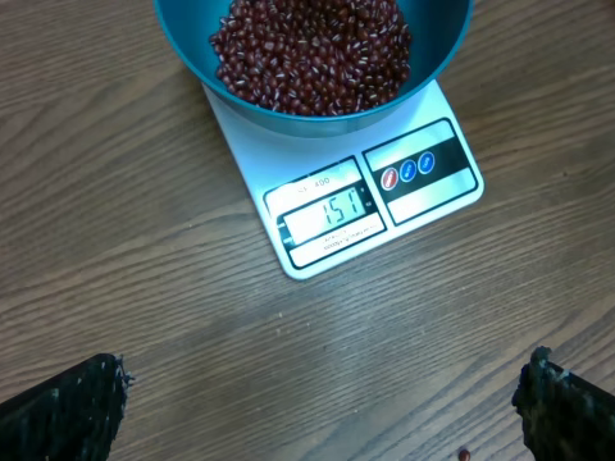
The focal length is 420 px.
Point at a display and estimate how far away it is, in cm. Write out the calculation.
Location: (333, 211)
Edges: (290, 231), (360, 200)
Apparent size = √((360 - 290)² + (231 - 200)²) = 77 px
Real size ≈ 5.2 cm
Depth = focal length · real size / apparent size = 420 · 5.2 / 77 = 28.4 cm
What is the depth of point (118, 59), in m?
0.309
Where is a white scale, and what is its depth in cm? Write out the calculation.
Location: (347, 190)
Edges: (247, 187), (446, 100)
Apparent size = √((446 - 247)² + (187 - 100)²) = 217 px
Real size ≈ 15.2 cm
Depth = focal length · real size / apparent size = 420 · 15.2 / 217 = 29.4 cm
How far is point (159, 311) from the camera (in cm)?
27.7
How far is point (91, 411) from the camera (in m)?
0.083
